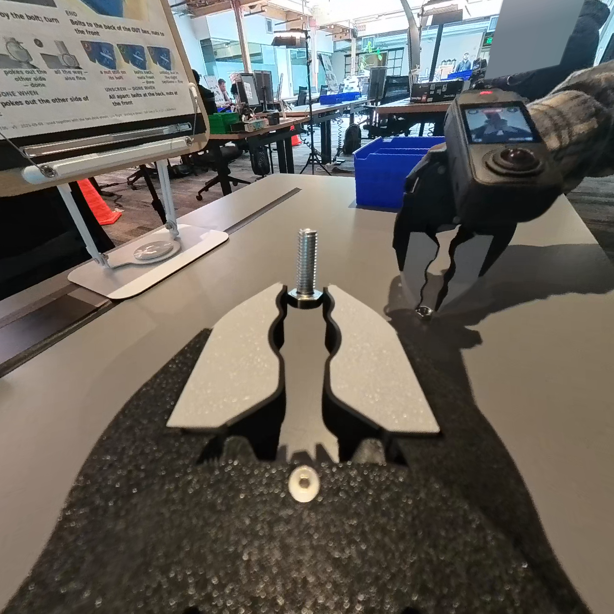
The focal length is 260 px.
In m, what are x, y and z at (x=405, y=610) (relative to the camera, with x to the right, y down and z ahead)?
(0.014, 0.043, 0.037)

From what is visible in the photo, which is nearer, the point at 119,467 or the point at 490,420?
the point at 119,467

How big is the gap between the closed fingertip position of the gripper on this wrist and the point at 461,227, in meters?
0.178

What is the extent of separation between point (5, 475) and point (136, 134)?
15.31 inches

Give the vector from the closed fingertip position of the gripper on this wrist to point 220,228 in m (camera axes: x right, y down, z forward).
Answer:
(-0.176, -0.152, 0.384)

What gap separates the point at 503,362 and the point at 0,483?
1.360ft

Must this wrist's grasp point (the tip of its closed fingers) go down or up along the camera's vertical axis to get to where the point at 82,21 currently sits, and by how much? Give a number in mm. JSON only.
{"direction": "up", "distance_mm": 308}

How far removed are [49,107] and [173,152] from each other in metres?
0.136

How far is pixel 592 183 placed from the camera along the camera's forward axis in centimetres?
270.6

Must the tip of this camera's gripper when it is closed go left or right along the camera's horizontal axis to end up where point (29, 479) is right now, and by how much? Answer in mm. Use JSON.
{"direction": "left", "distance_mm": 201}

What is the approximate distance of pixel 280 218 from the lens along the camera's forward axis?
1.798 feet

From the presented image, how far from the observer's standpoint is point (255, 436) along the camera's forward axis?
70 millimetres

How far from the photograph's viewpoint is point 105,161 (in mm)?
308

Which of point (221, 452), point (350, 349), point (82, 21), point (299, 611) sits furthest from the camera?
point (82, 21)

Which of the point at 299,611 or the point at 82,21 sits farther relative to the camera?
the point at 82,21

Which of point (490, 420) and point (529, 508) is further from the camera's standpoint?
point (490, 420)

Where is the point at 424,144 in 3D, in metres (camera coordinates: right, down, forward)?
(0.274, -0.380, 0.603)

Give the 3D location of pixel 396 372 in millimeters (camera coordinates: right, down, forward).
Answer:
(27, 20, 79)

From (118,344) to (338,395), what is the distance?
0.311 meters

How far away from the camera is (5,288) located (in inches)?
34.62

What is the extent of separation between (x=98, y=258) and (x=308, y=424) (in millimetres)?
409

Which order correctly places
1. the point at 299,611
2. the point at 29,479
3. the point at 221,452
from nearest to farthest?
the point at 299,611, the point at 221,452, the point at 29,479

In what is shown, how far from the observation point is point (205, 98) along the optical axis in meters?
2.805

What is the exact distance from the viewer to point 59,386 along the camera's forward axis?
0.250 m

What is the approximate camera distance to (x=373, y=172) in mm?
514

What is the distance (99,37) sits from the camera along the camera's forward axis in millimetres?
300

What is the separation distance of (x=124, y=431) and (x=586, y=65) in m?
2.150
